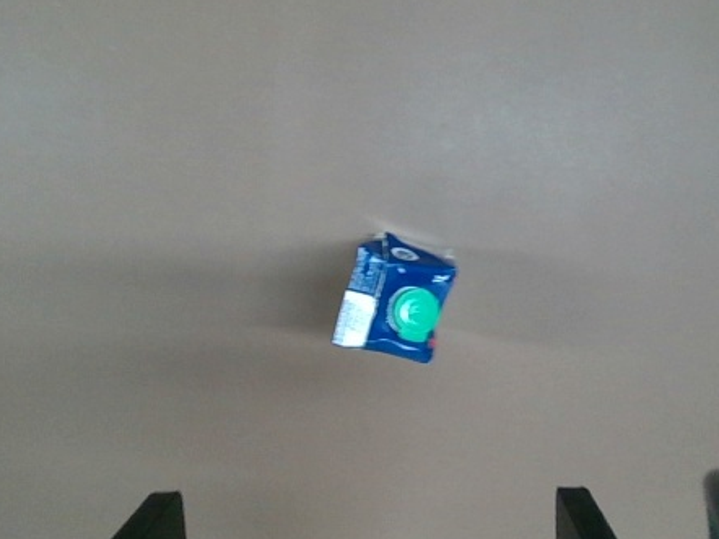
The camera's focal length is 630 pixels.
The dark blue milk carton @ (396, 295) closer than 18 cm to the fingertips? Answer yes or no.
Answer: no
